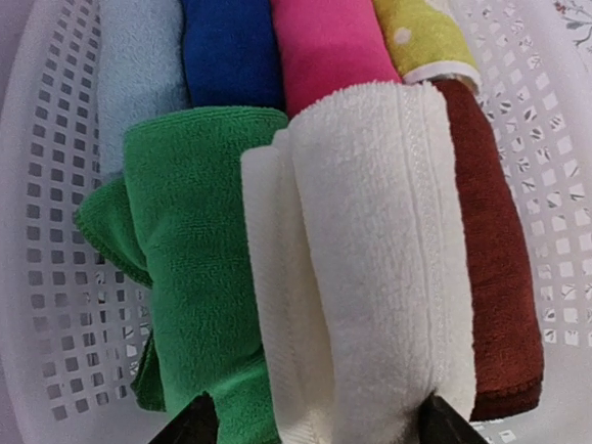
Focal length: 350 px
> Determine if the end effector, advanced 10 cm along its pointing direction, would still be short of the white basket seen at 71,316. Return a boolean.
False
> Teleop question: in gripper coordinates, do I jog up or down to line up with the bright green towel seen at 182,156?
up
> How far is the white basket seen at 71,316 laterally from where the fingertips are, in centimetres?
left by 13.5
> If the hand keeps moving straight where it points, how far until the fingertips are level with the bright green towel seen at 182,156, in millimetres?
57
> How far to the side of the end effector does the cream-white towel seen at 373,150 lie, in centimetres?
right by 1.3
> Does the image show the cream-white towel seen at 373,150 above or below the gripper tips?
Above
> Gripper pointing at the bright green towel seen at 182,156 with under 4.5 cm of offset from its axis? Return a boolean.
False
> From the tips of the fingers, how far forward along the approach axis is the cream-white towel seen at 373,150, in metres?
0.022
